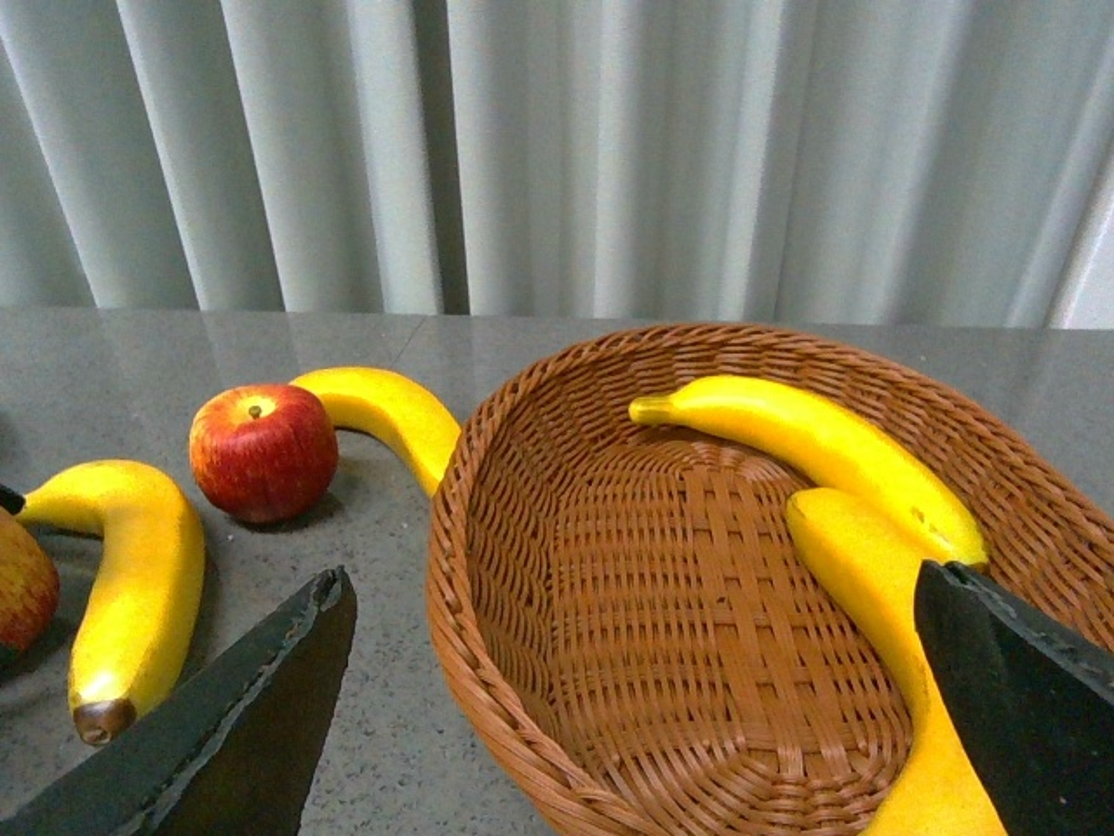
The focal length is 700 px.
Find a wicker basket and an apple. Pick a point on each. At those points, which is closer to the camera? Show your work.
Wicker basket: at (648, 660), depth ≈ 27.0 cm
Apple: at (265, 453), depth ≈ 33.6 cm
Depths: 27.0 < 33.6
Closer to the camera: wicker basket
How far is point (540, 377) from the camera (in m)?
0.37
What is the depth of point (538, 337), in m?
0.59
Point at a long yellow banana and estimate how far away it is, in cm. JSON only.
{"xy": [133, 636], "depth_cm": 25.2}
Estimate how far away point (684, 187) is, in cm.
60.5
